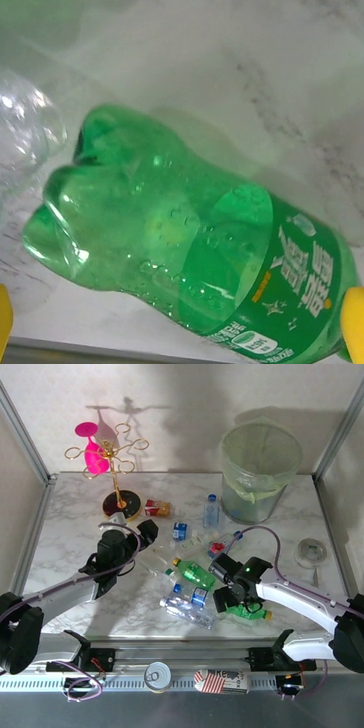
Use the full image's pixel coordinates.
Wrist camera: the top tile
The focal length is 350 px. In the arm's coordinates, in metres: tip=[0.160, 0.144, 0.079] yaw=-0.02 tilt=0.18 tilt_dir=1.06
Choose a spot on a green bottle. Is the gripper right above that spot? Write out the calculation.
Green bottle: at (183, 255)
Going straight down, the gripper lands at: (172, 265)
Error right in the picture ≈ 0.004 m
Error up in the picture ≈ 0.003 m
Picture right, in the arm's axes = (cos(yaw), sin(yaw)) = (cos(-0.02), sin(-0.02)) = (1.000, -0.020)
Picture up, in the arm's axes = (-sin(yaw), cos(yaw)) = (0.020, 1.000)
Move = error right × picture right + error up × picture up = 0.004 × (1.000, -0.020) + 0.003 × (0.020, 1.000) = (0.004, 0.003) m
New position = tip + move = (0.160, 0.144) + (0.004, 0.003) = (0.164, 0.147) m
Distance to move = √(0.004² + 0.003²) = 0.005 m
Lined up (within 0.02 m)? 0.005 < 0.02, so yes
